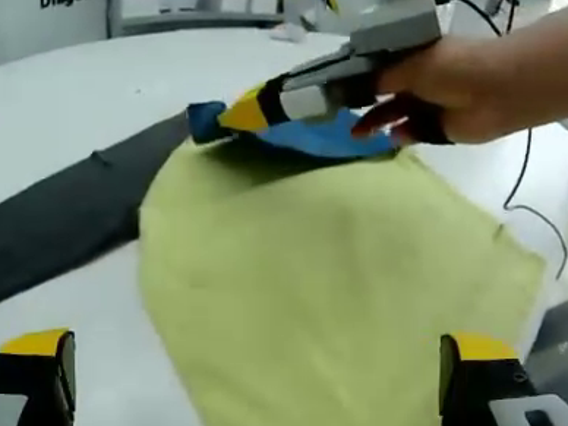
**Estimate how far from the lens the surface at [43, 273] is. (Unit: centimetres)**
It's roughly 17.6 cm from the lens.

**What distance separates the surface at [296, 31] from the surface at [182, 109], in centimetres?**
It comes to 74.0 cm.

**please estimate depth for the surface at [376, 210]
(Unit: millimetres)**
296 mm or so.

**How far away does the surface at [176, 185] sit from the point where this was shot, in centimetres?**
27.4 cm.

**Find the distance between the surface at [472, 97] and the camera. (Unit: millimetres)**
The depth is 162 mm.

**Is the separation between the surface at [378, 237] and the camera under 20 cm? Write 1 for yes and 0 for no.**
0

